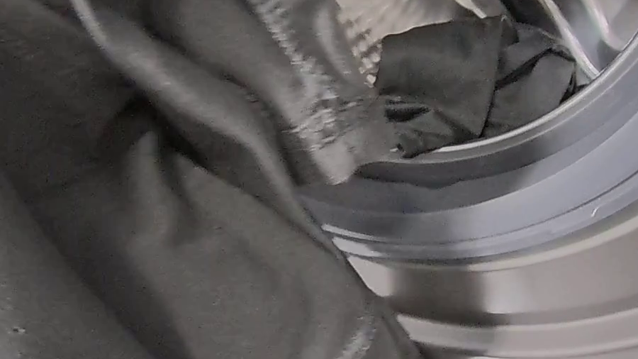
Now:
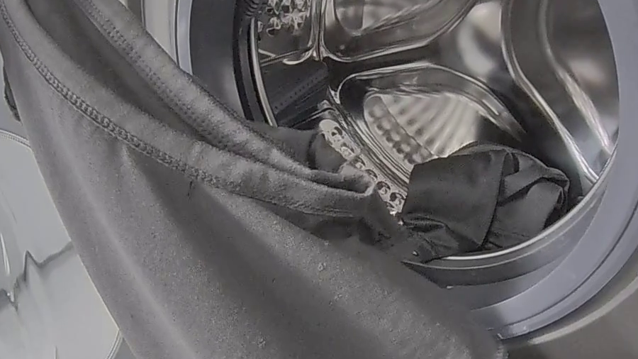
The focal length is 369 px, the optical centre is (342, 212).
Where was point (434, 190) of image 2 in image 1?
[416, 61]
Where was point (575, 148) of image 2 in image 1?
[571, 35]
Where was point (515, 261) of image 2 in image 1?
[541, 137]
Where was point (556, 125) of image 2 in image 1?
[549, 8]
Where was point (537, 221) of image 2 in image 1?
[550, 100]
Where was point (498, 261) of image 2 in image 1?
[515, 141]
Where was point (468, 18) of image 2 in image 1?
out of view
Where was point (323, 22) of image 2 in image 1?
out of view
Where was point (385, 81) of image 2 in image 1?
out of view
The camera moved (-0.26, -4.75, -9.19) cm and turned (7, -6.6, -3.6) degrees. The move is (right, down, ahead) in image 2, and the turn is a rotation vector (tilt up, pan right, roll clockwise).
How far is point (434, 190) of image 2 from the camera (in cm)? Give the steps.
Match in image 1: (416, 61)
Lens distortion: too large to triangulate
Depth ≈ 32.4 cm
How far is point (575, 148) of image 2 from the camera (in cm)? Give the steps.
Match in image 1: (571, 35)
Lens distortion: too large to triangulate
Depth ≈ 39.4 cm
